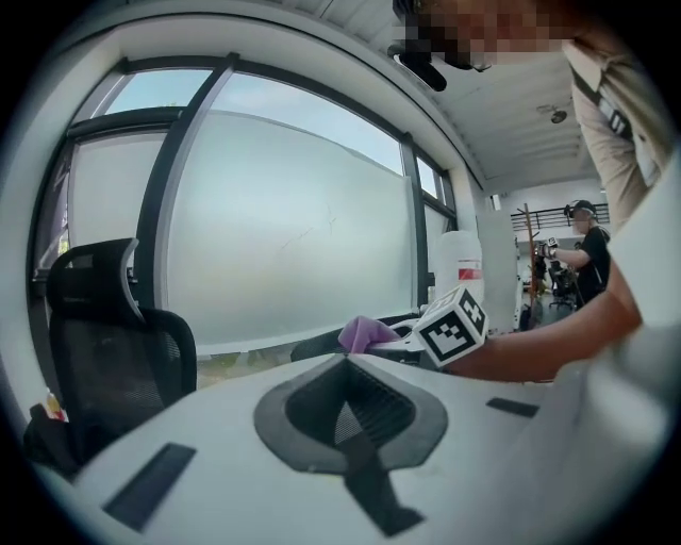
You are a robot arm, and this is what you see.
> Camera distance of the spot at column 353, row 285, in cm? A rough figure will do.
roughly 101 centimetres
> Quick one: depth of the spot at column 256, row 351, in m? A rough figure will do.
roughly 0.75 metres
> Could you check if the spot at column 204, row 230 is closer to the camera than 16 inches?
nope
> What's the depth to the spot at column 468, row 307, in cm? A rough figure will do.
roughly 17 centimetres
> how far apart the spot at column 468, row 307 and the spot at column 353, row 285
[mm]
roughly 848 millimetres
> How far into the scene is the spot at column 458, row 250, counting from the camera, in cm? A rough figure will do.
roughly 72 centimetres
